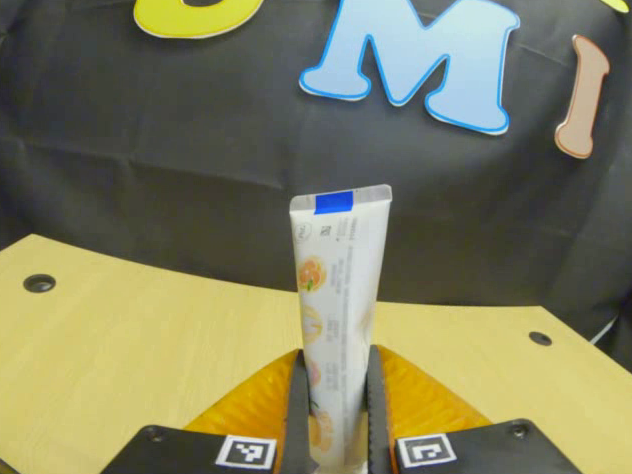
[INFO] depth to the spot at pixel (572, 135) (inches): 18.0
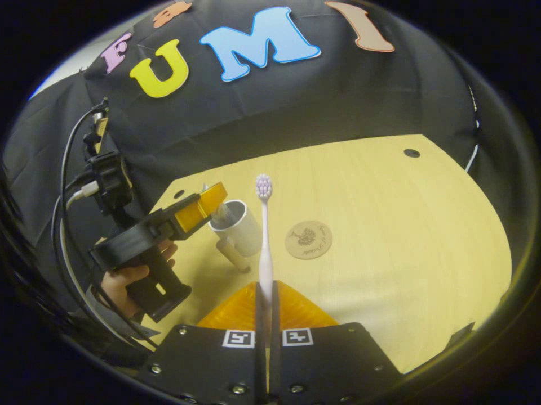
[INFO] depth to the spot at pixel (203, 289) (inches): 12.0
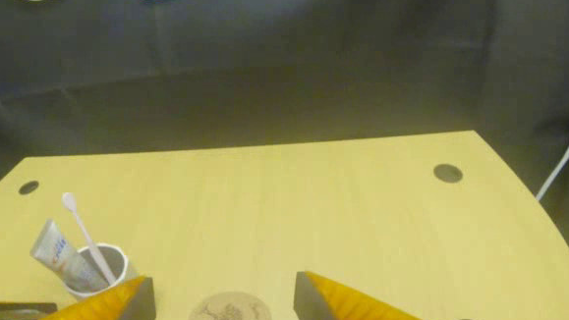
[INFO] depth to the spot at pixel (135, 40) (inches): 21.9
